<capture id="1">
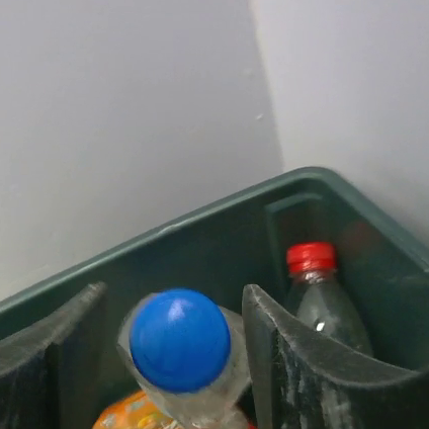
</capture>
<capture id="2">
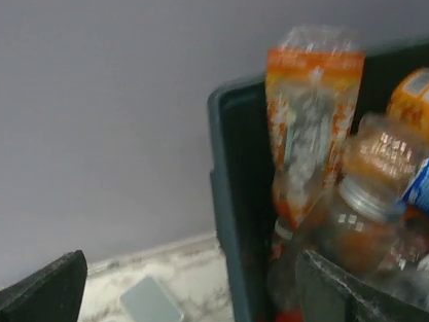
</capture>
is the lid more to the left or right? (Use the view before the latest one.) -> Right.
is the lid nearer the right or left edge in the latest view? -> Right.
